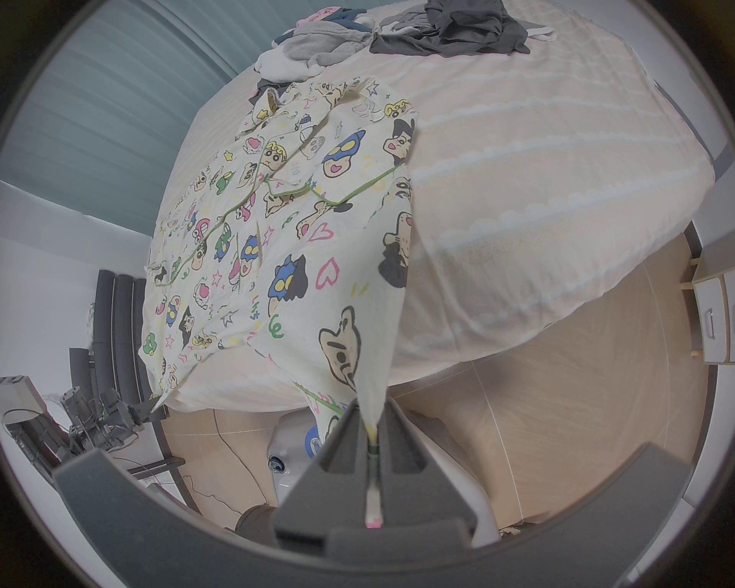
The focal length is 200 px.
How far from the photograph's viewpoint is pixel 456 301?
15.4 cm

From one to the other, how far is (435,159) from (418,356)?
193mm

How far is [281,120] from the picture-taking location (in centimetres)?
24.2

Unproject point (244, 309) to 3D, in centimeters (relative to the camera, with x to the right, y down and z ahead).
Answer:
(-12.7, 1.5, 18.5)

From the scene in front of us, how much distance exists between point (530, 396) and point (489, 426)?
0.475ft

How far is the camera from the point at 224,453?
0.736 metres

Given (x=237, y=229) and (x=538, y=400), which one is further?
(x=538, y=400)

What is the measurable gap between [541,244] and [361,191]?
165 mm

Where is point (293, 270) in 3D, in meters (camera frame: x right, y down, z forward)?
(-0.059, -0.020, 0.151)

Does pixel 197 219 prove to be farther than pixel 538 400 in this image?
No

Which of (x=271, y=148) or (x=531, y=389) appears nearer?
(x=271, y=148)

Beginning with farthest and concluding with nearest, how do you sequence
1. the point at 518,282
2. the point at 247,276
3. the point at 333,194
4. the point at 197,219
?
the point at 197,219, the point at 247,276, the point at 333,194, the point at 518,282

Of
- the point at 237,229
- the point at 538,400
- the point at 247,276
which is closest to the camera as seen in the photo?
the point at 247,276

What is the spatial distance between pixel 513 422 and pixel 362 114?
75.8 cm

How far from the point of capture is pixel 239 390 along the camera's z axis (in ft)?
0.716

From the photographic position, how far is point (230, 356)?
21.1cm

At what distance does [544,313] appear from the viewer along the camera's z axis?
15.3cm

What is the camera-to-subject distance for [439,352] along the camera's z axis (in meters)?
0.164

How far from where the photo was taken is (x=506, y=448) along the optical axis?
0.412 m

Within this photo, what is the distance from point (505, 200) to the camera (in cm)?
14.5

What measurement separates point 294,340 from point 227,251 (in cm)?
18.7

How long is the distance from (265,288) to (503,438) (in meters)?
0.687

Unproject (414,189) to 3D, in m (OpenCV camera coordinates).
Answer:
(0.045, -0.100, 0.173)
